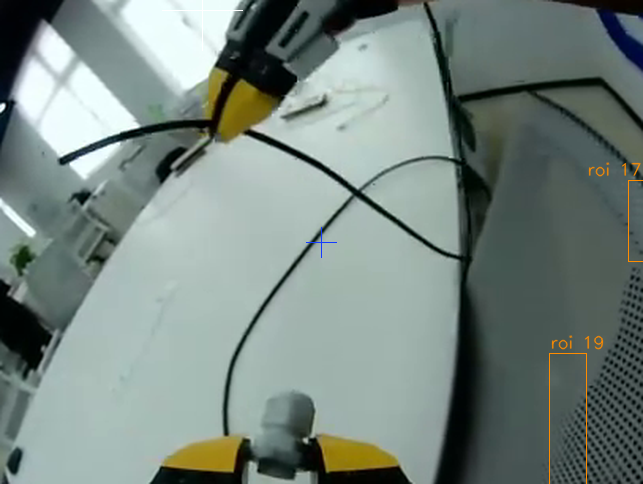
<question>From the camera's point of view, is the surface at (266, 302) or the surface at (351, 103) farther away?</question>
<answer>surface at (351, 103)</answer>
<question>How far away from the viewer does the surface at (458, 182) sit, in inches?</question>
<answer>19.1</answer>
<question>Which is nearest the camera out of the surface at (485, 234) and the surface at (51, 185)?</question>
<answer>surface at (485, 234)</answer>
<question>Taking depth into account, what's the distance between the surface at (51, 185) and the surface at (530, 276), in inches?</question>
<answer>195.3</answer>
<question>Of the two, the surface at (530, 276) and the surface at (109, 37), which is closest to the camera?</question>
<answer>surface at (530, 276)</answer>
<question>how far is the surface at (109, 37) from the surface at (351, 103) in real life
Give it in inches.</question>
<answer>98.1</answer>
